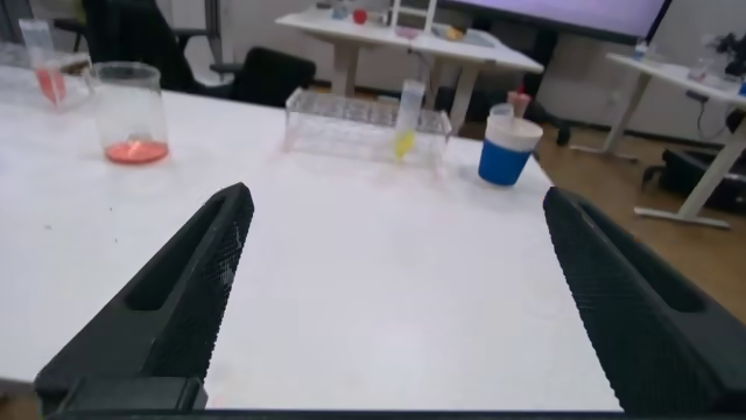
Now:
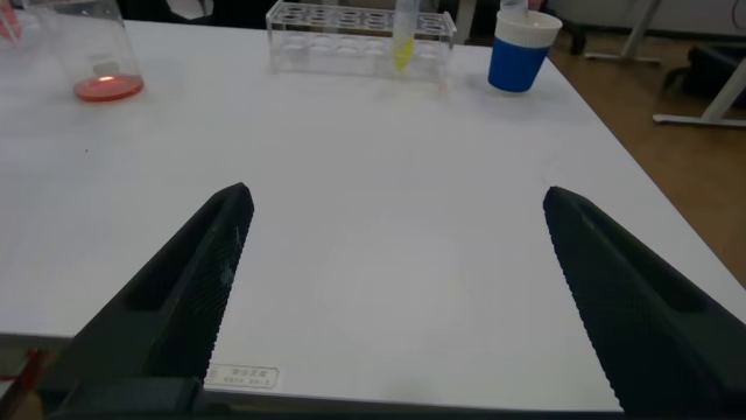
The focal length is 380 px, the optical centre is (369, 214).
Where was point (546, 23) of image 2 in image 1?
[529, 130]
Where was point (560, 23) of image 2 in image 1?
[541, 132]
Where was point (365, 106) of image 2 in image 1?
[366, 188]
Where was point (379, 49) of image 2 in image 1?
[382, 137]
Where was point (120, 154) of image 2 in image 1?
[141, 214]
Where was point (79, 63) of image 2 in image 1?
[117, 130]
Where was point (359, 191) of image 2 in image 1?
[357, 267]
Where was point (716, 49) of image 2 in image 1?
[686, 153]
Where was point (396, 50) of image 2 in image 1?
[398, 141]
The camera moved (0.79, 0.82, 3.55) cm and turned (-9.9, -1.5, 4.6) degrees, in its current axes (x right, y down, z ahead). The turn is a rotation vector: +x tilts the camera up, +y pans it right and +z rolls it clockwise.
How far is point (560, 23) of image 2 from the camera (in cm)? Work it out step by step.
In image 1: (541, 132)
Lens distortion: small
Corrected for the turn = (541, 132) rotated by (9.9, 1.5, -4.6) degrees = (553, 43)
Shift in y = 43 - 23 = 20 px
Pixels from centre = 43 - 214 = -171 px
Depth = (focal length * move down - pixels from centre * move ahead) / shift = (380 * 0.82 - (-171) * 3.55) / 20 = (311.6 - (-607.05)) / 20 = 918.65 / 20 = 45.9 cm
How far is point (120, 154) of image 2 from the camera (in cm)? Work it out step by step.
In image 1: (141, 214)
Lens distortion: small
Corrected for the turn = (141, 214) rotated by (9.9, 1.5, -4.6) degrees = (150, 166)
Shift in x = 150 - 120 = 30 px
Pixels from centre = 150 - 369 = -219 px
Depth = (focal length * move right - pixels from centre * move ahead) / shift = (380 * 0.79 - (-219) * 3.55) / 30 = (300.2 - (-777.45)) / 30 = 1077.65 / 30 = 35.9 cm
